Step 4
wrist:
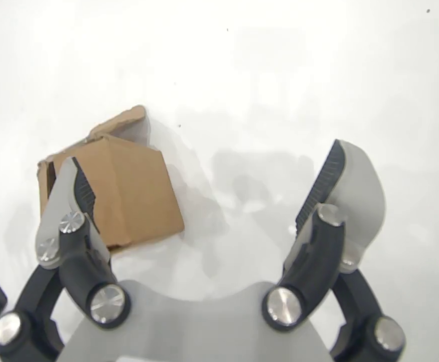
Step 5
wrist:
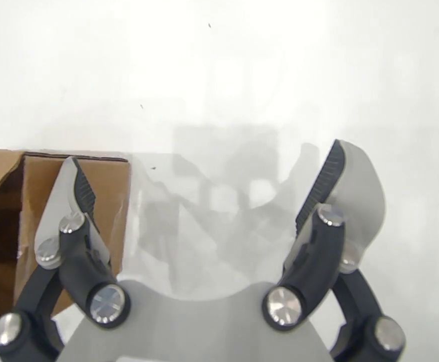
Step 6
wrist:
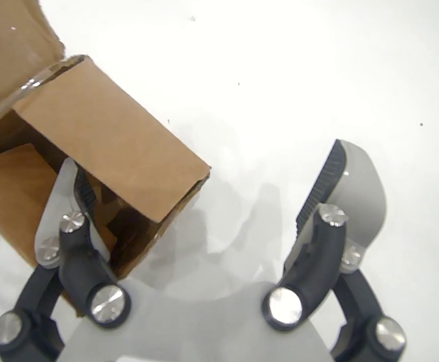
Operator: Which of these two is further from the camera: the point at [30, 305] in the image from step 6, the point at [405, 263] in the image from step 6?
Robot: That's the point at [405, 263] in the image from step 6.
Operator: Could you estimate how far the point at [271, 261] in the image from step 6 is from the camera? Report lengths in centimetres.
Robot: Estimated at 18.0cm.
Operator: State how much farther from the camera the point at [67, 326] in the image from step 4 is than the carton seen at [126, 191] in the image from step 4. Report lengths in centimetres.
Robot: by 9.5cm
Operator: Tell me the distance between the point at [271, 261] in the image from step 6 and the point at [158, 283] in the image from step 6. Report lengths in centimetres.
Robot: About 7.8cm, straight-line.
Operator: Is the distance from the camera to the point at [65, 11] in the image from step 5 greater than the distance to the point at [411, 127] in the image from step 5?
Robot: yes
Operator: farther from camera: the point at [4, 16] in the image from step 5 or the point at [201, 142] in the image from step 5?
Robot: The point at [4, 16] in the image from step 5 is farther.
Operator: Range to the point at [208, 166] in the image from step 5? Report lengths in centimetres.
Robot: Somewhere near 16.4cm.
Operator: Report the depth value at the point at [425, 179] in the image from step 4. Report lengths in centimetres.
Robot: The depth is 18.6cm.
